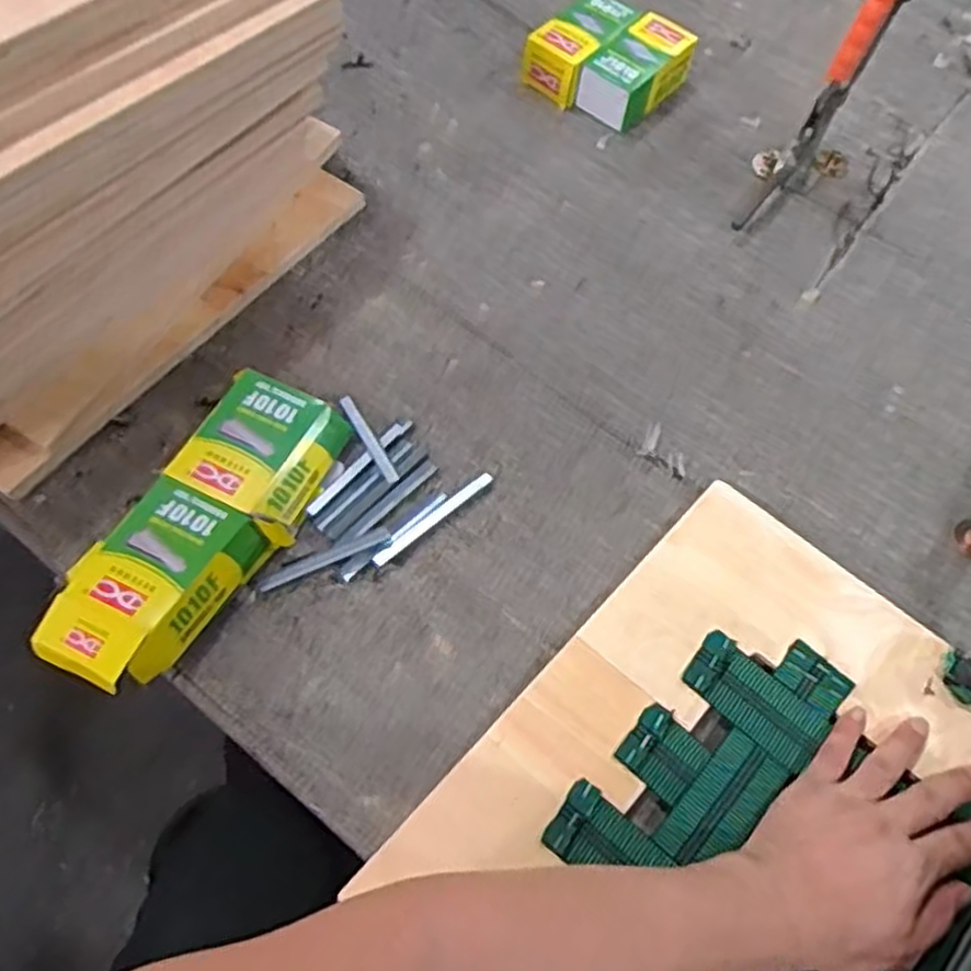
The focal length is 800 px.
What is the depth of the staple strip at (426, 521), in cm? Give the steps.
Edge pixels: (372, 563), (489, 474)
Real size ≈ 11.3 cm
Size in pixels = sqrt((489 - 372)^2 + (563 - 474)^2) = 147 px
Depth = focal length * real size / size in pixels = 800 * 11.3 / 147 = 61.5 cm
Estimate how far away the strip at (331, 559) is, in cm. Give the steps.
Edge pixels: (255, 587), (389, 532)
Real size ≈ 10.7 cm
Size in pixels = sqrt((389 - 255)^2 + (587 - 532)^2) = 145 px
Depth = focal length * real size / size in pixels = 800 * 10.7 / 145 = 59.0 cm
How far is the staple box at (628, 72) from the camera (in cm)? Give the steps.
Edge pixels: (587, 114), (685, 28)
Real size ≈ 13.7 cm
Size in pixels = sqrt((685 - 587)^2 + (114 - 28)^2) = 130 px
Depth = focal length * real size / size in pixels = 800 * 13.7 / 130 = 84.3 cm
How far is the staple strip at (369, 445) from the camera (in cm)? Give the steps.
Edge pixels: (341, 397), (396, 482)
Real size ≈ 8.1 cm
Size in pixels = sqrt((396 - 341)^2 + (482 - 397)^2) = 101 px
Depth = focal length * real size / size in pixels = 800 * 8.1 / 101 = 64.2 cm
